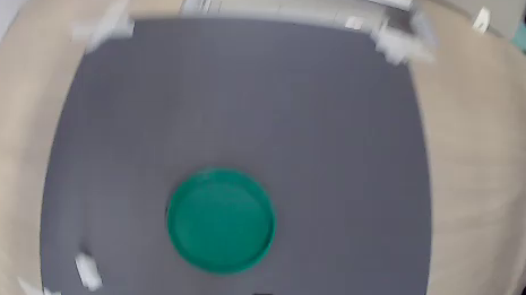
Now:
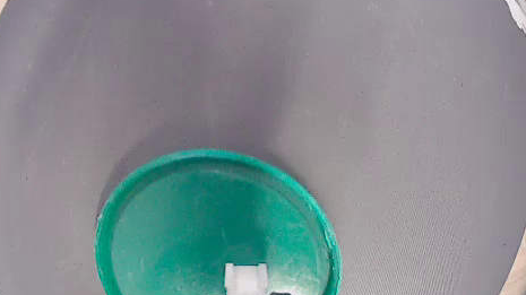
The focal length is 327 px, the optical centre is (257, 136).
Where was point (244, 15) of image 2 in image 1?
[213, 123]
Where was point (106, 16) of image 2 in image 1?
[151, 128]
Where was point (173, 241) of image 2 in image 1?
[200, 213]
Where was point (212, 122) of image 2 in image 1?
[208, 166]
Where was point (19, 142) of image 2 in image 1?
[110, 190]
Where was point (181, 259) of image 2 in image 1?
[204, 220]
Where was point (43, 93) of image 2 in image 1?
[124, 165]
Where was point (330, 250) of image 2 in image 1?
[264, 206]
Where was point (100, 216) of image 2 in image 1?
[165, 212]
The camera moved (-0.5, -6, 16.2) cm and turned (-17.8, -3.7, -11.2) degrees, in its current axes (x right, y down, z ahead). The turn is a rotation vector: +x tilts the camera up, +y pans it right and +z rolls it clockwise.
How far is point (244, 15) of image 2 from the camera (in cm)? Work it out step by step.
Match in image 1: (213, 123)
Lens distortion: too large to triangulate
Depth ≈ 10.9 cm
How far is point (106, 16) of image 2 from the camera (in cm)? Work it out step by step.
Match in image 1: (151, 128)
Lens distortion: too large to triangulate
Depth ≈ 10.7 cm
